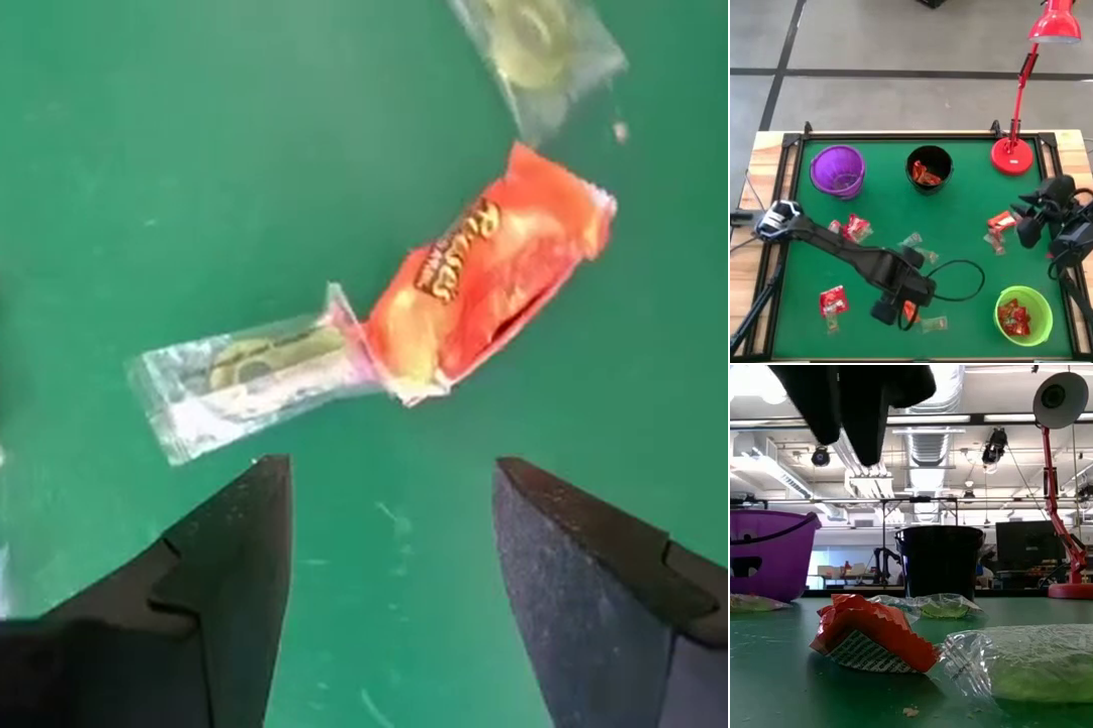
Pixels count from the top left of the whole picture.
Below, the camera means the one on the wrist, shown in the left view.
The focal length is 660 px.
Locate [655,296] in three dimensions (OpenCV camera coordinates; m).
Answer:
(0.090, -0.021, 0.207)

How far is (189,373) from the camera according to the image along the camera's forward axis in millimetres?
206

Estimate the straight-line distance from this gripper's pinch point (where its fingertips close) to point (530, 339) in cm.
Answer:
11.2

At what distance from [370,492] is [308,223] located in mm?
89

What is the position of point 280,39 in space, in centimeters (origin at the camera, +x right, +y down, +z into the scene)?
(-2.5, -9.6, 19.2)

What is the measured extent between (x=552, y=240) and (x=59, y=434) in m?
0.17

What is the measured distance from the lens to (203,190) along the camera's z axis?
0.20 meters

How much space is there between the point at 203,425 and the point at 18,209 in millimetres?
88

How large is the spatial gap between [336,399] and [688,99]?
5.45 inches

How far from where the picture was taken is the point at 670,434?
0.21 meters

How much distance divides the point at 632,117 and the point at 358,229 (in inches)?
3.44

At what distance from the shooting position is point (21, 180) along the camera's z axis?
0.20 m

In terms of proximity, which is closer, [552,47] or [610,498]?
[552,47]

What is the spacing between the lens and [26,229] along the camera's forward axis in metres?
0.20

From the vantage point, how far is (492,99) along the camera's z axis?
0.20 m

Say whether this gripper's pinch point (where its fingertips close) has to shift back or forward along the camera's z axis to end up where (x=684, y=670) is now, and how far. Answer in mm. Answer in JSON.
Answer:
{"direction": "back", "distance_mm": 50}

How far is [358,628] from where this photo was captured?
0.735ft

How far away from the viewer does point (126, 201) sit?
199mm

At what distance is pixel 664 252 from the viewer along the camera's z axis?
0.672ft

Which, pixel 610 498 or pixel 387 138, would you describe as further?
pixel 610 498

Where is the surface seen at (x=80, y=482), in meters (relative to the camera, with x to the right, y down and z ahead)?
(-0.095, 0.039, 0.213)

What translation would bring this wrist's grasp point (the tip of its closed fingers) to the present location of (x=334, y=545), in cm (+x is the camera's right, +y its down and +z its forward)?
(-1.5, 4.1, 10.9)

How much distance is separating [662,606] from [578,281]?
0.16 metres

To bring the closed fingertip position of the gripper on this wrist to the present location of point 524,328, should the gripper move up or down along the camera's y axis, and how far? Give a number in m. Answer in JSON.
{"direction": "up", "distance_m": 0.031}
